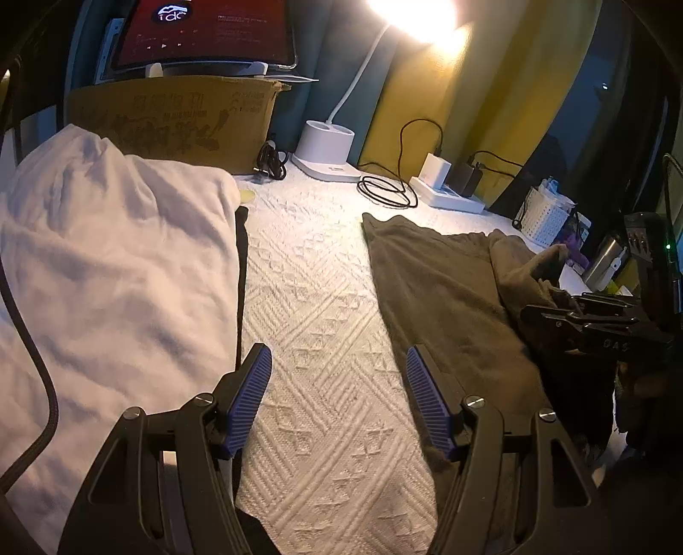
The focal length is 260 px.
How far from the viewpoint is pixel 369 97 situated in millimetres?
366

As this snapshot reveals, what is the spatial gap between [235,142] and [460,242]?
13.29 inches

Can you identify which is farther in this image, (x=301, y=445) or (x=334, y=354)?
(x=334, y=354)

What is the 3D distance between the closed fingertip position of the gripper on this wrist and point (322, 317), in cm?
6.1

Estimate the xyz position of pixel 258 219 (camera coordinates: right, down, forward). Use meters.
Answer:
(-0.083, -0.064, 0.252)

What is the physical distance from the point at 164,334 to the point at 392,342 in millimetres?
151

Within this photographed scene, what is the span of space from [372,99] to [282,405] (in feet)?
1.49

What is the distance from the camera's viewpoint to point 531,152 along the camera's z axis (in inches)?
16.43

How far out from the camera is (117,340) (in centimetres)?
9.0

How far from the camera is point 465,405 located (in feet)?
0.23

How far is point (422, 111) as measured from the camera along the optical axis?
0.38m

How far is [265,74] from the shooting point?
9.40 inches

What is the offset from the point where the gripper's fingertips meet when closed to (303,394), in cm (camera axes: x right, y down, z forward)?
(-2.1, 3.0, 1.2)

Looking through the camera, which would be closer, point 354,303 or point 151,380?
point 151,380

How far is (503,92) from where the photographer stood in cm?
35.3

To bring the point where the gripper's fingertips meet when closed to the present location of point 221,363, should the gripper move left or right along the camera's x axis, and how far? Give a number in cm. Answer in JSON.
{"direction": "left", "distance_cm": 6.1}

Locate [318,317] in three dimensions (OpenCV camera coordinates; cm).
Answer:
(-1.6, 2.5, 18.8)

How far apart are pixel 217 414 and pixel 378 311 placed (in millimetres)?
159

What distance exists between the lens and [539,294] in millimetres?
185

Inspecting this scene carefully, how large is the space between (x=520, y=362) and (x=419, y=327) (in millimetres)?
102

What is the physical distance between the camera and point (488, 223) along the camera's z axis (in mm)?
495

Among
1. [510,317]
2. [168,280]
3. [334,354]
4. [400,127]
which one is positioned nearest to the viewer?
[168,280]

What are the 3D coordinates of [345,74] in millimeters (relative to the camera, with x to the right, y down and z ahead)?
(7, -333, 326)

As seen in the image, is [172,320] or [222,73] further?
[222,73]

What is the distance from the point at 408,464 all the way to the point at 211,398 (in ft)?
0.39

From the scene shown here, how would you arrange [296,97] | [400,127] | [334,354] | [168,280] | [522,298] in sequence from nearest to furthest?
[168,280]
[334,354]
[522,298]
[296,97]
[400,127]

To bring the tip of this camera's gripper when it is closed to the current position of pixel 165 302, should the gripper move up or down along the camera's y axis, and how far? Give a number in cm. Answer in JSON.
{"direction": "up", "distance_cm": 2.4}
